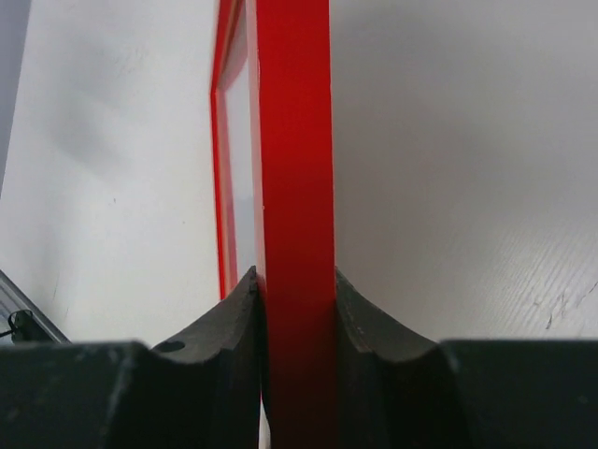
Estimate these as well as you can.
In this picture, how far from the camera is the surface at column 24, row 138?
It's about 0.596 metres away.

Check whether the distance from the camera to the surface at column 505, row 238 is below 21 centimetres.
nope

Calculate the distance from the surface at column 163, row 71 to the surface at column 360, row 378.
About 0.483 metres.

